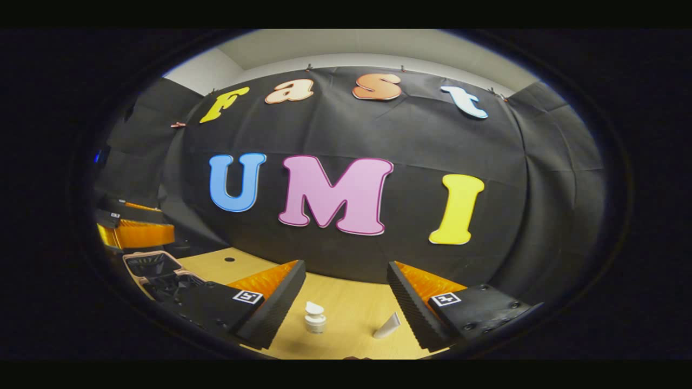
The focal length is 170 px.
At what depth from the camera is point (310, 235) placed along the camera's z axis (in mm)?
569

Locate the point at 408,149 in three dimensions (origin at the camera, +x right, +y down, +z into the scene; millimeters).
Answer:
(197, -209, 461)

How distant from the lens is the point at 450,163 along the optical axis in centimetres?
44.1

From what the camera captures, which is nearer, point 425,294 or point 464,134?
point 425,294

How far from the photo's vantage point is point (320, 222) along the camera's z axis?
549mm

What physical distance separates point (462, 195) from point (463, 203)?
0.106 feet

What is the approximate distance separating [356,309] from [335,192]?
1.519ft

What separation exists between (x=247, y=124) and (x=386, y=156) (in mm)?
617

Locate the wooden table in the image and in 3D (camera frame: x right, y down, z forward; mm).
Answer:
(346, 308), at (0, 394, 454)

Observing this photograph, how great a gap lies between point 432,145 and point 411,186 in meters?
0.183

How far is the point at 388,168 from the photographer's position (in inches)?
18.90

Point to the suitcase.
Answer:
(154, 270)

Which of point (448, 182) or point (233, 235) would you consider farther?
point (233, 235)

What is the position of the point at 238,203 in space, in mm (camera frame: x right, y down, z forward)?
(-469, -18, 592)

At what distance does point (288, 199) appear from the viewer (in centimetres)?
55.3

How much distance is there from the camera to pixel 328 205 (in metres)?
0.532

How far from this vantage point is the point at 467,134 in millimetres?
401

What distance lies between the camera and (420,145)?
0.450 m

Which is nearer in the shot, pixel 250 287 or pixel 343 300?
pixel 250 287
